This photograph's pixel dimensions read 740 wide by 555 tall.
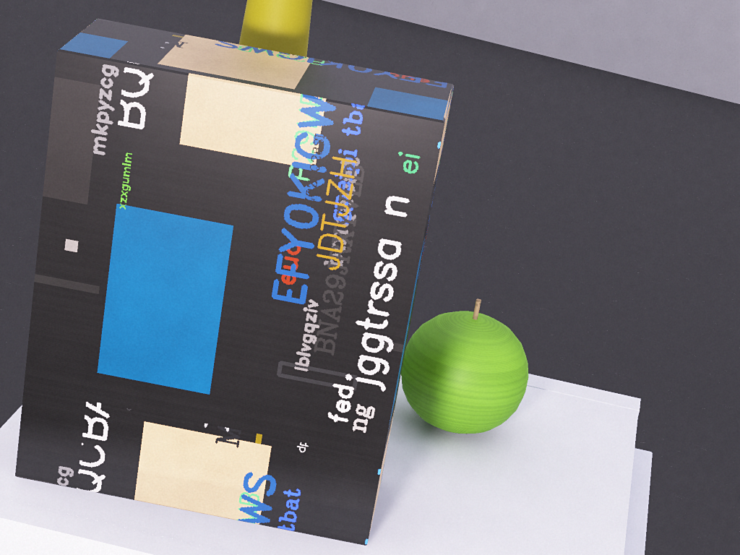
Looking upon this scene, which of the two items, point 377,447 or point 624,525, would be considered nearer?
point 377,447

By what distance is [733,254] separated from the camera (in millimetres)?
3135

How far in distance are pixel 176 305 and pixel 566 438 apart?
255 mm

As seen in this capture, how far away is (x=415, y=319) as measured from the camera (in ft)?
8.54

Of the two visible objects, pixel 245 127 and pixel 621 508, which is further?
pixel 621 508

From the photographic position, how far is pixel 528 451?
87.2cm

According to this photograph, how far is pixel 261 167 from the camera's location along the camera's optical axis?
27.71 inches

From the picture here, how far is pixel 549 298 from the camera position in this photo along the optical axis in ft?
9.10

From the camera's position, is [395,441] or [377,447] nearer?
[377,447]

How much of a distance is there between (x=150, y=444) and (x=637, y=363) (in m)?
1.89

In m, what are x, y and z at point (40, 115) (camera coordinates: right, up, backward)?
(-0.610, 0.301, -3.239)

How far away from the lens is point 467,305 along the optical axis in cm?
269.0

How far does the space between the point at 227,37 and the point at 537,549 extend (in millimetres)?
3331

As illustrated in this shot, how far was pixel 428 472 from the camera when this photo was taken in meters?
0.83

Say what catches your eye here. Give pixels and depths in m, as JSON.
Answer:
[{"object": "box", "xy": [226, 276], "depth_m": 0.722}]

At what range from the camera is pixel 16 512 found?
0.74 m

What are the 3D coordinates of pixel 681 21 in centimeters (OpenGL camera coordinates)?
(75.2, 61.8, -421.4)

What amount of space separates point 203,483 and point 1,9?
3324mm
